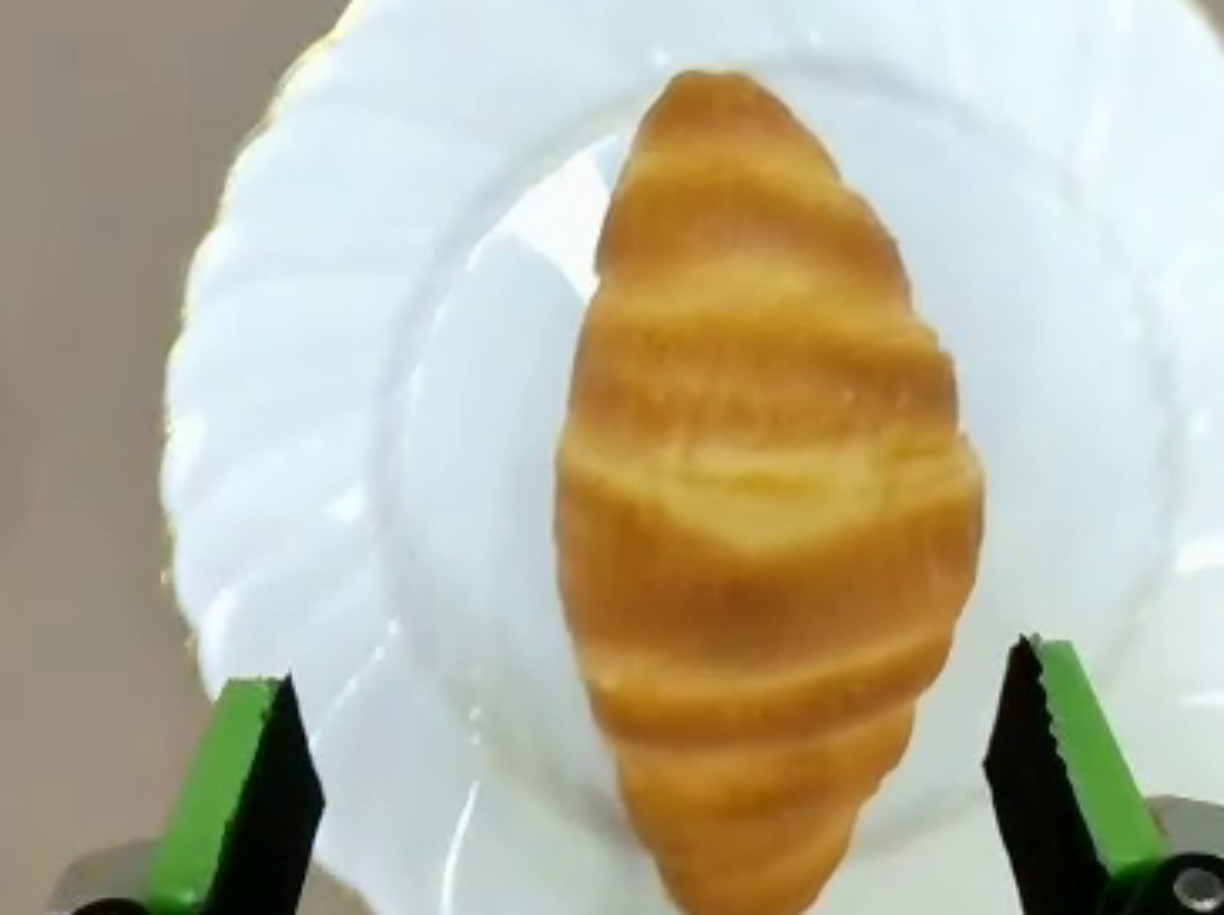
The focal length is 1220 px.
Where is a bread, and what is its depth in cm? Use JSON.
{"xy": [769, 470], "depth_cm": 17.2}
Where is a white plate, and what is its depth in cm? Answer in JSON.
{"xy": [1094, 199], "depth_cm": 20.1}
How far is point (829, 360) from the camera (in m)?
0.174
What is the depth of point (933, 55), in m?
0.202
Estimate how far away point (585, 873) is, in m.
0.218
